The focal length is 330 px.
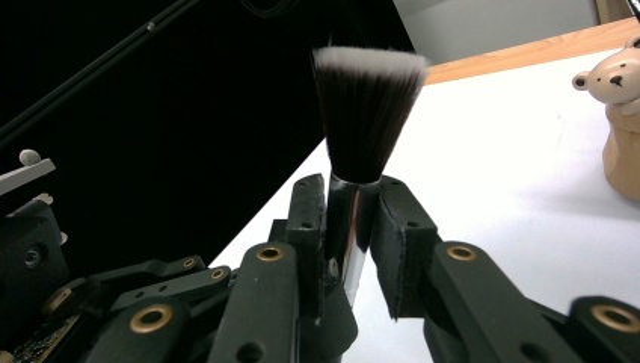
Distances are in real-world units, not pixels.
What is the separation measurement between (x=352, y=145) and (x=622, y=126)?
0.189 meters

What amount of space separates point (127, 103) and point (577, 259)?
1.126m

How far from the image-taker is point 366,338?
252 millimetres

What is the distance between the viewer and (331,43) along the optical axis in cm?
153.8

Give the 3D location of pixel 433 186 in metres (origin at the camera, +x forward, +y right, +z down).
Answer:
(0.330, 0.116, 0.006)

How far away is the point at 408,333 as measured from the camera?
23.5 centimetres

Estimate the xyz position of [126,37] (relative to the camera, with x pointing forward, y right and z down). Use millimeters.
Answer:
(973, -577, -430)

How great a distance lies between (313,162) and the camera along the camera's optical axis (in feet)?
1.756

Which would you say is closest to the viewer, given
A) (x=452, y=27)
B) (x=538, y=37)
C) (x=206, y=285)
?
(x=206, y=285)

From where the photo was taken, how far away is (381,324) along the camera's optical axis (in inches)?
9.95

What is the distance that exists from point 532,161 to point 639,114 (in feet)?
0.374

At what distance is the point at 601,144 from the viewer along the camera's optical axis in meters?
0.253

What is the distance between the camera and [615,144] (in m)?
0.194

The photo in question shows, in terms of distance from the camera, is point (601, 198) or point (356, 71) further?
point (601, 198)

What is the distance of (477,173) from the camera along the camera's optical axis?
30.8cm

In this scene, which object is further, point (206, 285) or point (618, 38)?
point (618, 38)

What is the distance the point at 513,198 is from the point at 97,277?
28.2 cm

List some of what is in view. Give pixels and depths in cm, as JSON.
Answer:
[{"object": "makeup brush", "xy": [366, 120], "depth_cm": 7.4}]
